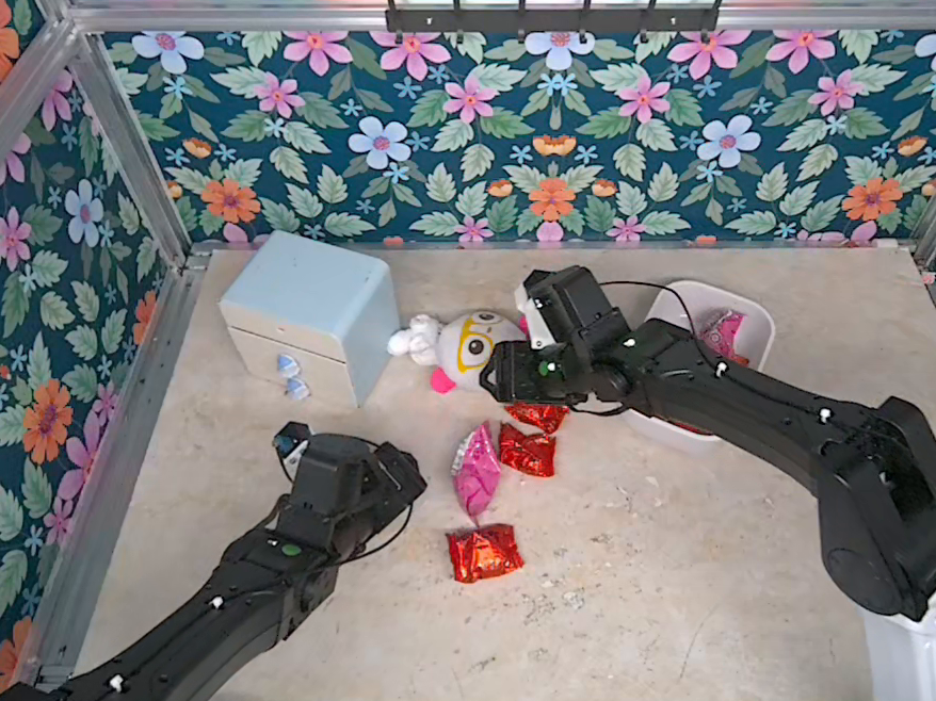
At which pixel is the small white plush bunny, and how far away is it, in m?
(417, 338), 1.057 m
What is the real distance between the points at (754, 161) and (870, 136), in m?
0.160
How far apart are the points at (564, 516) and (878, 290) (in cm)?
62.0
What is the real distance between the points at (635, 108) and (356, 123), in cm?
39.0
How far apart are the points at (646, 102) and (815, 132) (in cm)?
25.2
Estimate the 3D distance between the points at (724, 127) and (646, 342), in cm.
53.9
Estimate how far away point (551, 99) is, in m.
1.067
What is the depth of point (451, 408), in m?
1.044
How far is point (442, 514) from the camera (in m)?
0.945
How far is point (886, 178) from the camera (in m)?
1.169
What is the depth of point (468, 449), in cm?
95.7
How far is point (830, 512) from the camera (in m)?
0.528
